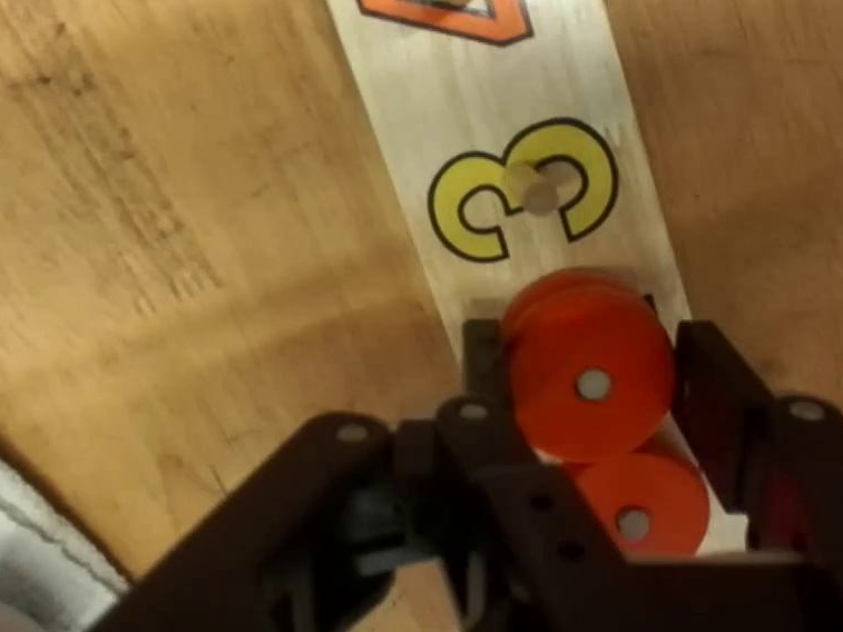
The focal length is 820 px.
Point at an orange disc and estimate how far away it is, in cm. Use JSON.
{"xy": [587, 347], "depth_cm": 16.5}
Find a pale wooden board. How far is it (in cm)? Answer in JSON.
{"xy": [458, 91], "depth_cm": 18.1}
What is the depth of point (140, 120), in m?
0.183
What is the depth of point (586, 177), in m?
0.186
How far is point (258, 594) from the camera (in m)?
0.088
